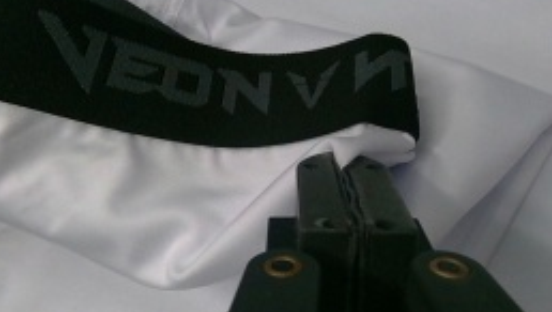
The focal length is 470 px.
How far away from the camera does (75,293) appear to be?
0.175 metres

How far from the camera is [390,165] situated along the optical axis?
0.414 feet

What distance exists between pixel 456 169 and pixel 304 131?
0.132ft

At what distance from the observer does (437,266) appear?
0.069m

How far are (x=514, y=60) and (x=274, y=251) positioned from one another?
0.402 ft

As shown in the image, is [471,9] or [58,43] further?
[471,9]

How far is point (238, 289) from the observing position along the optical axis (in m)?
0.065

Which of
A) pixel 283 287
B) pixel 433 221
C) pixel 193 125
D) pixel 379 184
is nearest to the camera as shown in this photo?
pixel 283 287

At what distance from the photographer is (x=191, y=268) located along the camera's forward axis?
12.1 centimetres

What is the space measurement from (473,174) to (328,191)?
0.047 meters

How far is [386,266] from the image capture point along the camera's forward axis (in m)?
0.074

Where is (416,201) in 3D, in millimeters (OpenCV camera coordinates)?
(35, 12, 115)

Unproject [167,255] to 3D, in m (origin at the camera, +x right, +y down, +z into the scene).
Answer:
(-0.029, 0.027, 0.128)

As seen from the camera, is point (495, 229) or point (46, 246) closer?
point (495, 229)

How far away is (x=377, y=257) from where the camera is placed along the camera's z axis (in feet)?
0.241

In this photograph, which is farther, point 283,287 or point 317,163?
point 317,163

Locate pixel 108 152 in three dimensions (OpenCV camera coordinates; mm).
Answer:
(-45, -1, 127)

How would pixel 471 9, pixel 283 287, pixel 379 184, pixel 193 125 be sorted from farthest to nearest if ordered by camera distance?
pixel 471 9 → pixel 193 125 → pixel 379 184 → pixel 283 287

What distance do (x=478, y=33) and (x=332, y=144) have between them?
86 mm

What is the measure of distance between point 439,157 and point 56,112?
99mm

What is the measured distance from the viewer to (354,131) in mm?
115

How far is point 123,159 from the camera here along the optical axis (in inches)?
5.04

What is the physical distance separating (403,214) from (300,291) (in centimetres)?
2.5
